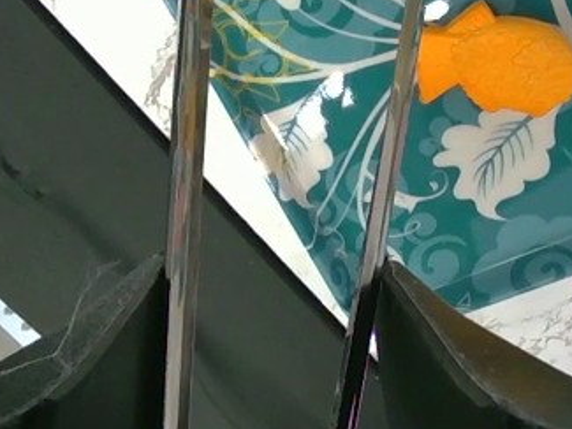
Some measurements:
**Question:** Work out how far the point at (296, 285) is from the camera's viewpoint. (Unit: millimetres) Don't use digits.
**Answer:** Three hundred ten millimetres.

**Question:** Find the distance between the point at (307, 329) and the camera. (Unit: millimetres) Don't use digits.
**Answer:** Three hundred eighteen millimetres.

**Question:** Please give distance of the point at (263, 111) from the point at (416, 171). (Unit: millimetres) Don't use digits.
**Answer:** Sixty-six millimetres.

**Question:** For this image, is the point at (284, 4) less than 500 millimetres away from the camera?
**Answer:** Yes.

